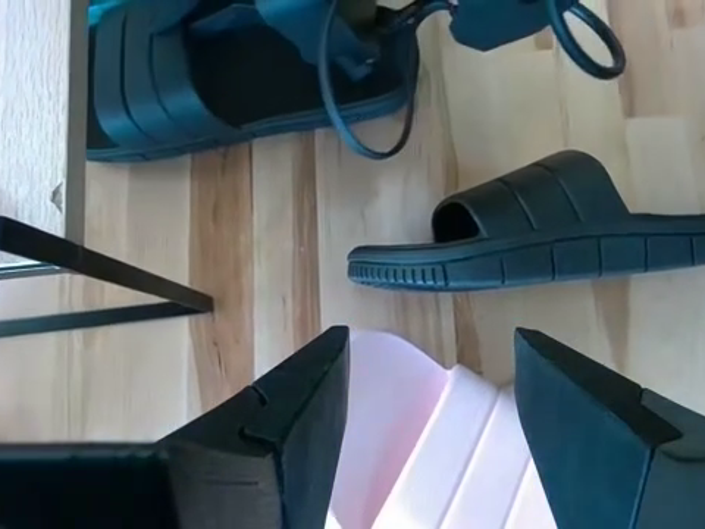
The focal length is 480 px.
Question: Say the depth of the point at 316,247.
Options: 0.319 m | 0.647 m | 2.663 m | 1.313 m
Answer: 0.319 m

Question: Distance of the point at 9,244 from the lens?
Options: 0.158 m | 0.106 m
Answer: 0.158 m

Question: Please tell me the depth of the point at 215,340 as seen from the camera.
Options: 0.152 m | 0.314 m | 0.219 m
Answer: 0.314 m

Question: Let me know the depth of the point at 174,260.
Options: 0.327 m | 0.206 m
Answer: 0.327 m

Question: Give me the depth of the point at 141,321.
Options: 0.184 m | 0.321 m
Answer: 0.321 m

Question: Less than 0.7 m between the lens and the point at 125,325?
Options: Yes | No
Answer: Yes

